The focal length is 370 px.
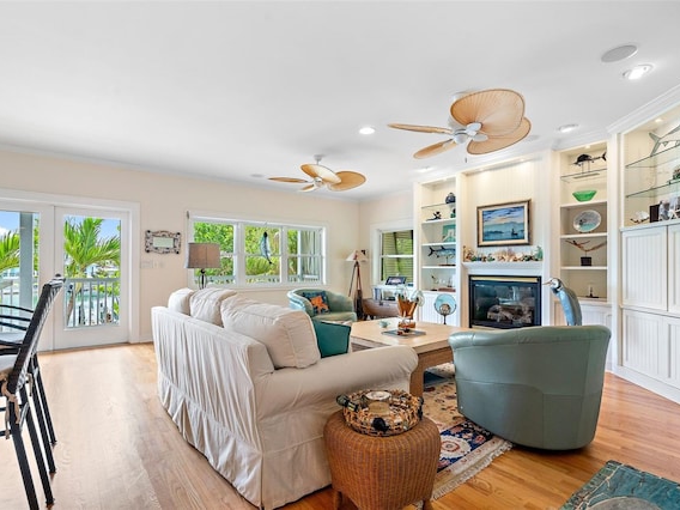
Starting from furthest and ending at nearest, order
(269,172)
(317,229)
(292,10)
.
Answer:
1. (317,229)
2. (269,172)
3. (292,10)

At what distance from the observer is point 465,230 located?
5498 millimetres

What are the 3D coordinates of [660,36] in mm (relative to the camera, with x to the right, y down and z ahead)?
(2053, -1400, 2384)

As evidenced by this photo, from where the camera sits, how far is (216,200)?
6112 mm

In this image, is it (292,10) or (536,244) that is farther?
(536,244)

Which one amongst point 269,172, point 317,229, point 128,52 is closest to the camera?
point 128,52

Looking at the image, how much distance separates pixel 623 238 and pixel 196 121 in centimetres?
450

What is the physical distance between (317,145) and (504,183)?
2.65 metres

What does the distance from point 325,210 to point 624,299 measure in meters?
5.09

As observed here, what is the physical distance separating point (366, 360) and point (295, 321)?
493mm

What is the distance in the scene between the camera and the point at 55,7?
2.10 meters

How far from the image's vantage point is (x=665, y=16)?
219cm

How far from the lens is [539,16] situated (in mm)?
2176

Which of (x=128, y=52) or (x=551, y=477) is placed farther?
(x=128, y=52)

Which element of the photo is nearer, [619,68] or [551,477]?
[551,477]

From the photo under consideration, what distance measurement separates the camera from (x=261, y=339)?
1840mm

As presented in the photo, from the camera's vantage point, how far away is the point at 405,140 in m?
4.33

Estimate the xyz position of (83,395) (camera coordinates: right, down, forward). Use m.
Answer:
(-2.22, 1.22, 3.23)

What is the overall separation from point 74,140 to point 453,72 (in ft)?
13.7

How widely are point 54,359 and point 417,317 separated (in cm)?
494

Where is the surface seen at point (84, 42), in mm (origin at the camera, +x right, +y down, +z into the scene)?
(-1648, -1370, 2410)

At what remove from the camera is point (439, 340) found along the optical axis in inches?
123

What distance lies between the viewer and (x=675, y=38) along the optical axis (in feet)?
7.90
